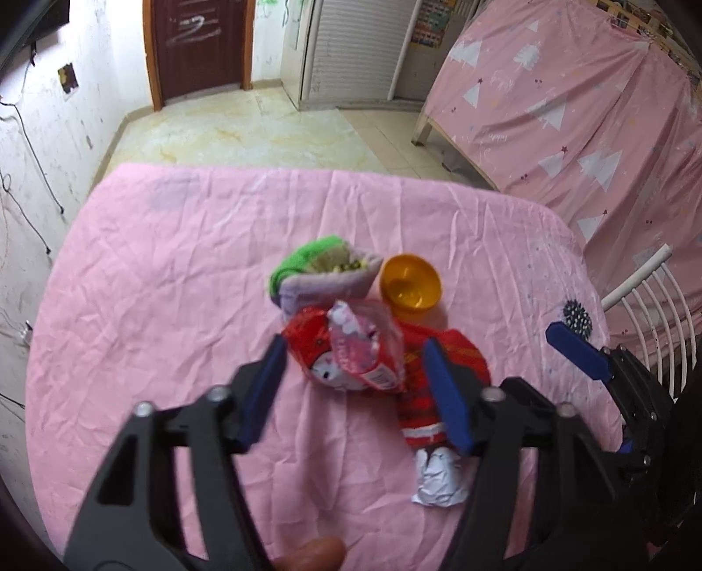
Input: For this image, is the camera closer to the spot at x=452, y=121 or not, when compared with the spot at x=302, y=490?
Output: no
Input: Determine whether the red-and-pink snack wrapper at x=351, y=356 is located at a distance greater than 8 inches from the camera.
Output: no
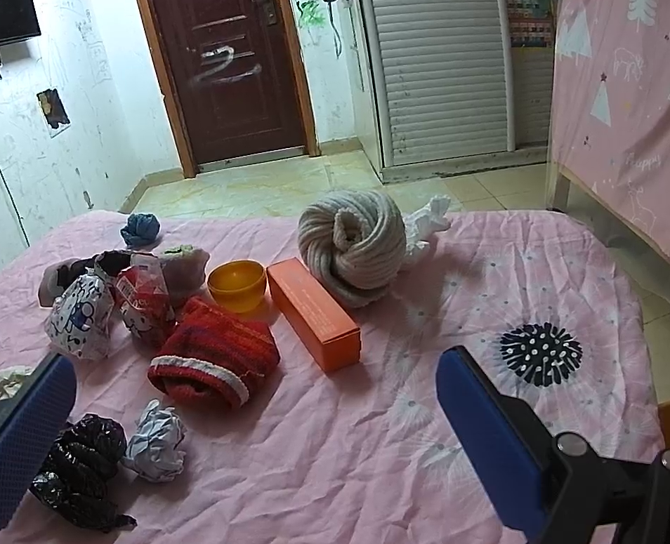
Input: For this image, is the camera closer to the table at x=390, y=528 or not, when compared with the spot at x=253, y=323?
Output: yes
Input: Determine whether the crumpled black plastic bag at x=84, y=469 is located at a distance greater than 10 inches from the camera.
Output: no
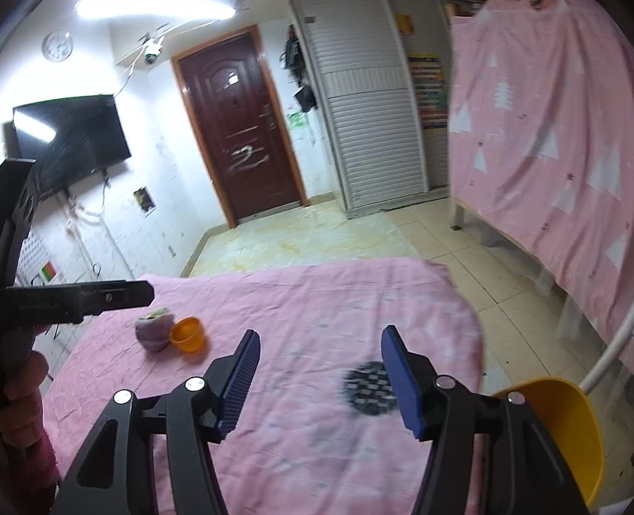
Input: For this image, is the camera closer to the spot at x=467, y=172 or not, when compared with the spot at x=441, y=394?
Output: no
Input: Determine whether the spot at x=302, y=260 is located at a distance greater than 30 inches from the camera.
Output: yes
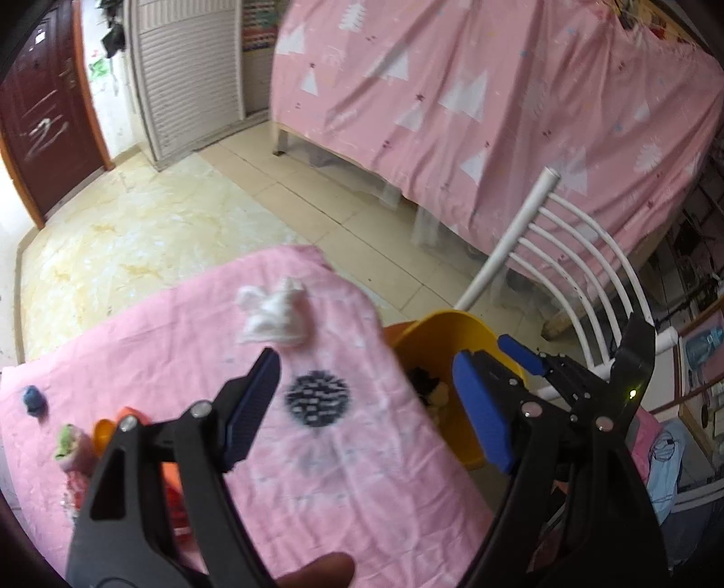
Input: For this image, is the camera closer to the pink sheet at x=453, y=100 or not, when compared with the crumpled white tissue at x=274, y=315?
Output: no
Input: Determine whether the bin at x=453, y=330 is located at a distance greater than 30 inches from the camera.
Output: no
